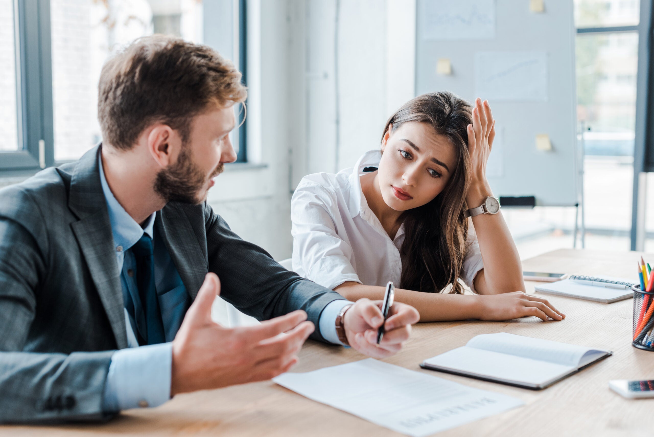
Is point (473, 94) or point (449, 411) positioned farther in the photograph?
point (473, 94)

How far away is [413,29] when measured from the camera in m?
3.34

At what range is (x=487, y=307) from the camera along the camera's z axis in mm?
1359

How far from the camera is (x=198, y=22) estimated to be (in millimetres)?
3457

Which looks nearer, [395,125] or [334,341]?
[334,341]

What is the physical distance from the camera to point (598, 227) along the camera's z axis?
3646 millimetres

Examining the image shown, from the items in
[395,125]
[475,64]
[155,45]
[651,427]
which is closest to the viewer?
[651,427]

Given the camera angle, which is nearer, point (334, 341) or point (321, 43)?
point (334, 341)

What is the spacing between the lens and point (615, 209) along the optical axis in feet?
11.8

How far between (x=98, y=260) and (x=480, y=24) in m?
2.54

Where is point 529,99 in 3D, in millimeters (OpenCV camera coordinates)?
(1004, -592, 2939)

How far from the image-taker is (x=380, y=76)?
3.59 metres

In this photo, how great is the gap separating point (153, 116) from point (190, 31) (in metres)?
2.58

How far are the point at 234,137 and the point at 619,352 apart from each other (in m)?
2.89

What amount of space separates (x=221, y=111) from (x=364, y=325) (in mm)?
467

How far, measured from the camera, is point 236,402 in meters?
0.85

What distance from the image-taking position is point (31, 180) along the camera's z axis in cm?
100

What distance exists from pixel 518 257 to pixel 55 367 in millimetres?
1243

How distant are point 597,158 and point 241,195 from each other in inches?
84.2

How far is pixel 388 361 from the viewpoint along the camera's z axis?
105 cm

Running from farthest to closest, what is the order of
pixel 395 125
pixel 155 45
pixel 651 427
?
pixel 395 125 → pixel 155 45 → pixel 651 427

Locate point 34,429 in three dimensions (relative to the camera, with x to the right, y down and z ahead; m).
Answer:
(-0.37, 0.27, 0.75)

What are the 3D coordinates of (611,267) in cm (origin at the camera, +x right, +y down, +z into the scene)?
(100, 17, 209)
